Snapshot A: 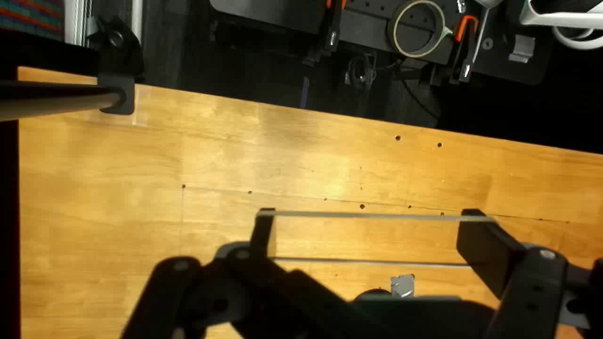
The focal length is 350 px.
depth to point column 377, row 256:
632 millimeters
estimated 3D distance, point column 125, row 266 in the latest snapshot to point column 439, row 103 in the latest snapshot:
1282 millimeters
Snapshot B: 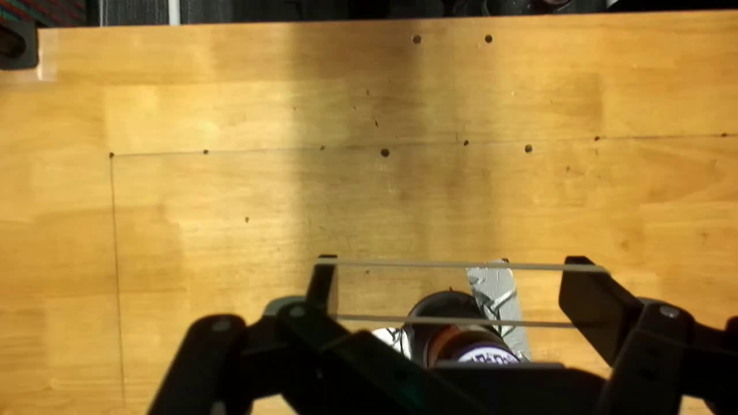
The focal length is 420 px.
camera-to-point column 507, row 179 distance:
469 millimeters
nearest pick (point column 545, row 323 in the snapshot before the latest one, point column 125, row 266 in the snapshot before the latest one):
point column 545, row 323 in the snapshot before the latest one
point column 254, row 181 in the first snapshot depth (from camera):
556 millimeters
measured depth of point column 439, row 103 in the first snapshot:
1416 millimeters
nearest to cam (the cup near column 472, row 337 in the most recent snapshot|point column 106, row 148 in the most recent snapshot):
the cup near column 472, row 337 in the most recent snapshot
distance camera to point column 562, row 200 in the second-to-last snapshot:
683 millimeters
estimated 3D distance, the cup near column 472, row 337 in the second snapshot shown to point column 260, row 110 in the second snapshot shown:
321 millimeters
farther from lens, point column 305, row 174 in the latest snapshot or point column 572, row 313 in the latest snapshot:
point column 305, row 174 in the latest snapshot
